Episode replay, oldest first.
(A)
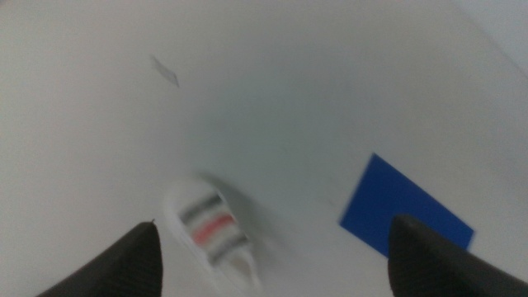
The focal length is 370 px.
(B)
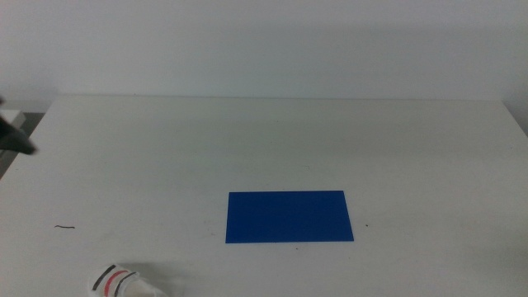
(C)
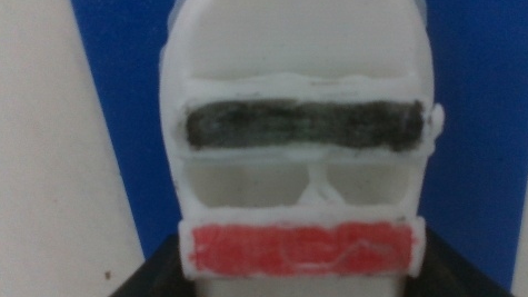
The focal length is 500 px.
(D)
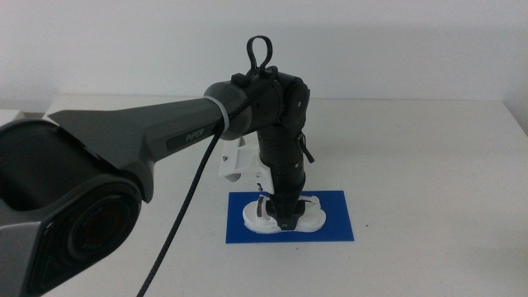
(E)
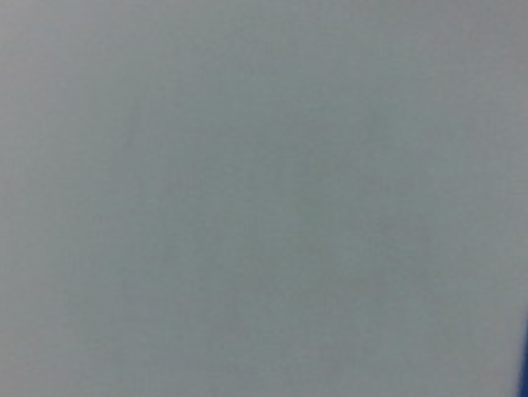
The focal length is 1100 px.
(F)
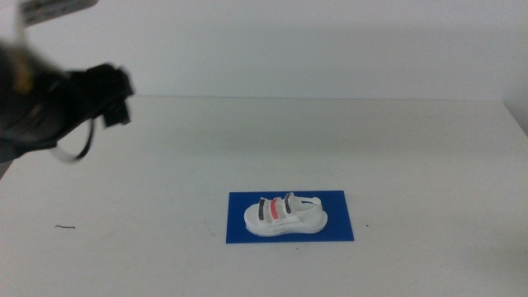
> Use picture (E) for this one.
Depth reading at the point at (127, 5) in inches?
15.5 in
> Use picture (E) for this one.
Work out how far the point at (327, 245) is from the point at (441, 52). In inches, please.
3.7 in
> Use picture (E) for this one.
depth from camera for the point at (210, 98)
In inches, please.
15.3 in
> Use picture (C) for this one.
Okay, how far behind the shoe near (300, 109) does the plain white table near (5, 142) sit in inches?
1.6 in
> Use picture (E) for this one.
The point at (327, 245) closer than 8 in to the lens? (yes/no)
no
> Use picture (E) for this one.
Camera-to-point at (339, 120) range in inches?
15.7 in
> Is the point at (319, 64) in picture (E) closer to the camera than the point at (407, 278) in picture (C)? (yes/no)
no
